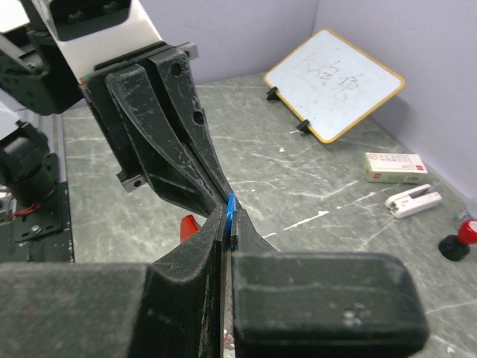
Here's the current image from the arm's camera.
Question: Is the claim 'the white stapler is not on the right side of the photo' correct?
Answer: no

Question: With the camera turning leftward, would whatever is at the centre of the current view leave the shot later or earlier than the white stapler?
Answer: later

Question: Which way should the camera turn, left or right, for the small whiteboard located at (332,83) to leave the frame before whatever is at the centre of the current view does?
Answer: left

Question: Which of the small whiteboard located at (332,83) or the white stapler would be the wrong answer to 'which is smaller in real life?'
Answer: the small whiteboard

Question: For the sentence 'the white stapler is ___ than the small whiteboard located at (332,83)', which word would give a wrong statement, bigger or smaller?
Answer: bigger

